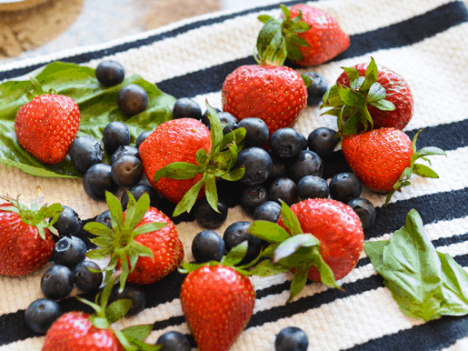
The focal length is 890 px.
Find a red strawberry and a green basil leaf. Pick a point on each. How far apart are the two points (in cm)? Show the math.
Red strawberry: at (386, 158), depth ~ 33.6 cm
Green basil leaf: at (85, 100), depth ~ 36.5 cm
Difference across the image ~ 12.0 cm
Depth difference = 36.5 - 33.6 = 2.9 cm
Straight-line distance = sqrt(difference across the image**2 + depth difference**2) = sqrt(12.0**2 + 2.9**2) = 12.3 cm
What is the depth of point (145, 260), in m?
0.315
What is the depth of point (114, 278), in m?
0.312
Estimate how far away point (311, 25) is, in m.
0.370
